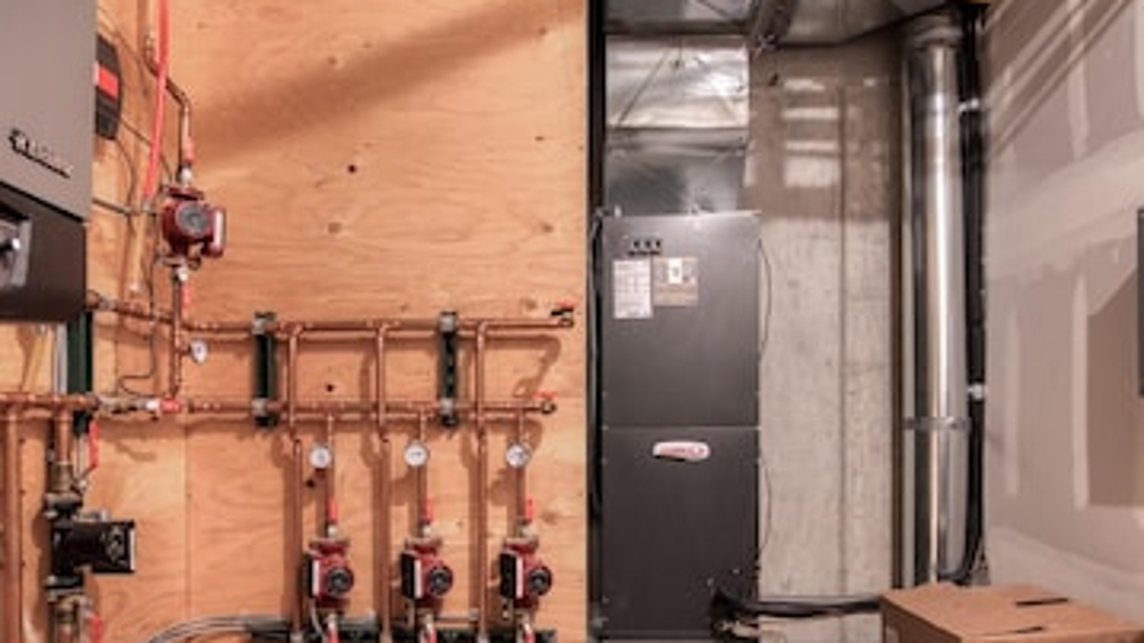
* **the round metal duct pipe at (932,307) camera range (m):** 2.57
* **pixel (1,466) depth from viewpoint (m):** 1.43
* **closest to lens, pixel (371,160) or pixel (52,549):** pixel (52,549)
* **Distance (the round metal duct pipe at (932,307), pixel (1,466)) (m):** 2.31
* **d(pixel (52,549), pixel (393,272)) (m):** 0.84
